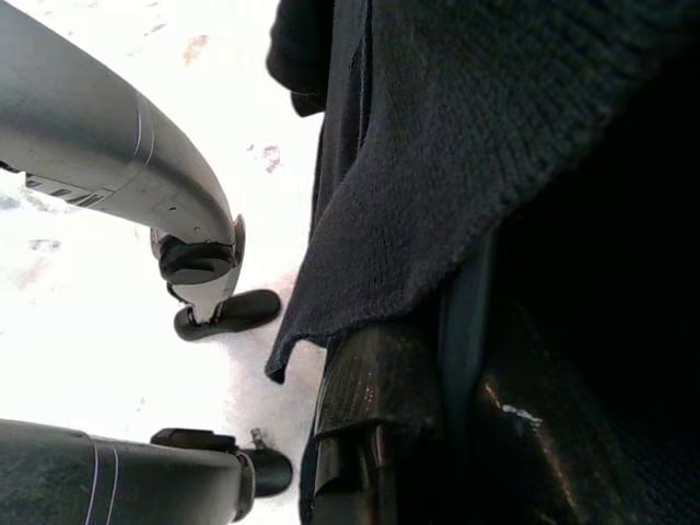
which is deeper pixel column 108, row 479 or pixel column 153, row 158

Between pixel column 108, row 479 and pixel column 153, row 158, the greater distance from the camera belongs to pixel column 153, row 158.

the depth at pixel column 109, row 254, in millimeters? Roughly is fine.

Along the camera's viewing axis, pixel column 109, row 254 is 806 mm out.

Let me know the depth of pixel column 117, row 392. [millimeters] Roughly is fine.

From where the picture was taken, pixel column 117, row 392 is about 704 mm away.

What is the distance between the camera and pixel column 94, row 363, in millimeters? Roughly is fine.

Seen from the camera, pixel column 94, row 363 lies at a depth of 722 mm.

distance from camera to pixel column 59, row 403, in millimeters? Roughly is fine.

In this image, the depth of pixel column 59, row 403 is roughly 695 mm.

Can you tell how far pixel column 197, row 376 is from the camera, in millimeters? Roughly is fine.

Seen from the camera, pixel column 197, row 376 lies at a depth of 717 mm.

